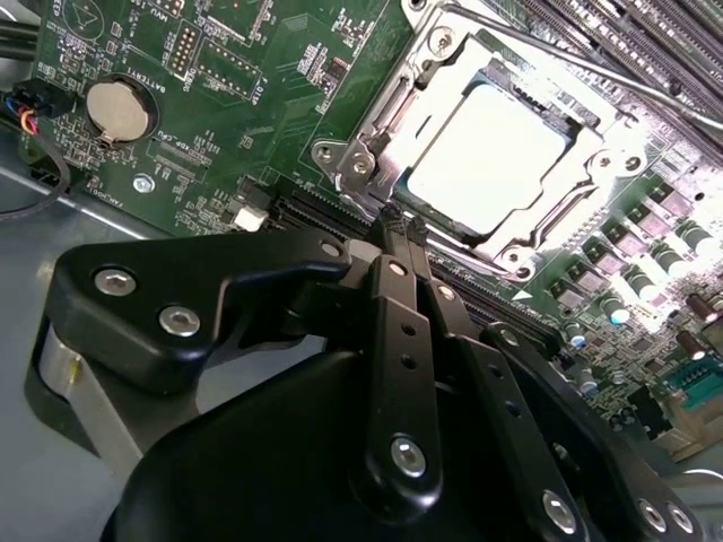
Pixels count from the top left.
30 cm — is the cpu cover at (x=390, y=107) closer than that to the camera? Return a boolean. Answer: true
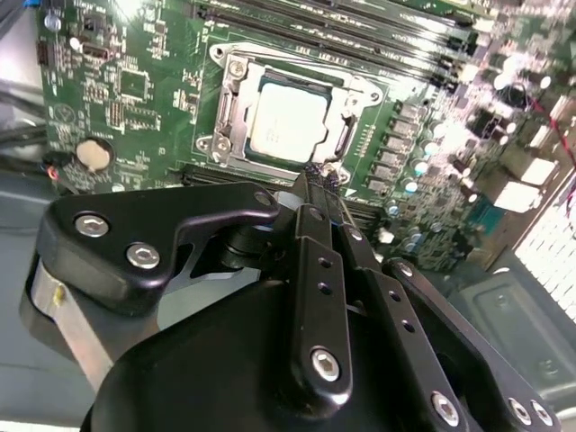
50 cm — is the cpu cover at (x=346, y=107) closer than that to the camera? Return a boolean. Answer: true
